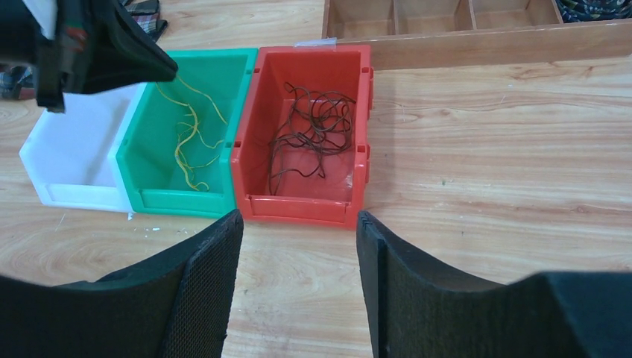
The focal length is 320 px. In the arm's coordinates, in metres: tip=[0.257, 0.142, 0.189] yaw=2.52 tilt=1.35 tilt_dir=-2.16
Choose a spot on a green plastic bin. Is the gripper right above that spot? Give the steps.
Green plastic bin: pixel (216, 70)
Where the gripper would land: (338, 283)
Offset right in the image ~ -0.128 m
Offset up in the image ~ 0.230 m
Image right, in the arm's axes = (cos(yaw), sin(yaw)) = (cos(2.52), sin(2.52)) = (-0.813, 0.582)
Image up, in the arm's axes = (-sin(yaw), cos(yaw)) = (-0.582, -0.813)
Move = offset right * image right + offset up * image up = -0.128 * (-0.813, 0.582) + 0.230 * (-0.582, -0.813) = (-0.030, -0.261) m
Target = tip + move = (0.257, 0.142) + (-0.030, -0.261) = (0.227, -0.119) m
Length of the move = sqrt((-0.030)**2 + (-0.261)**2) = 0.263 m
Lined up (within 0.02 m)? 0.263 >= 0.02, so no
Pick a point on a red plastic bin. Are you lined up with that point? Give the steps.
Red plastic bin: pixel (314, 201)
Where the gripper would land: (338, 283)
Offset right in the image ~ -0.016 m
Offset up in the image ~ 0.066 m
Image right, in the arm's axes = (cos(yaw), sin(yaw)) = (cos(2.52), sin(2.52)) = (-0.813, 0.582)
Image up, in the arm's axes = (-sin(yaw), cos(yaw)) = (-0.582, -0.813)
Move = offset right * image right + offset up * image up = -0.016 * (-0.813, 0.582) + 0.066 * (-0.582, -0.813) = (-0.025, -0.063) m
Target = tip + move = (0.257, 0.142) + (-0.025, -0.063) = (0.232, 0.079) m
Length of the move = sqrt((-0.025)**2 + (-0.063)**2) = 0.068 m
Lined up (within 0.02 m)? 0.068 >= 0.02, so no
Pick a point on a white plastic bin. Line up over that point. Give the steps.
White plastic bin: pixel (71, 145)
Where the gripper would land: (338, 283)
Offset right in the image ~ -0.314 m
Offset up in the image ~ 0.160 m
Image right, in the arm's axes = (cos(yaw), sin(yaw)) = (cos(2.52), sin(2.52)) = (-0.813, 0.582)
Image up, in the arm's axes = (-sin(yaw), cos(yaw)) = (-0.582, -0.813)
Move = offset right * image right + offset up * image up = -0.314 * (-0.813, 0.582) + 0.160 * (-0.582, -0.813) = (0.162, -0.313) m
Target = tip + move = (0.257, 0.142) + (0.162, -0.313) = (0.419, -0.171) m
Length of the move = sqrt(0.162**2 + (-0.313)**2) = 0.352 m
Lined up before the move (within 0.02 m)? 0.352 >= 0.02, so no
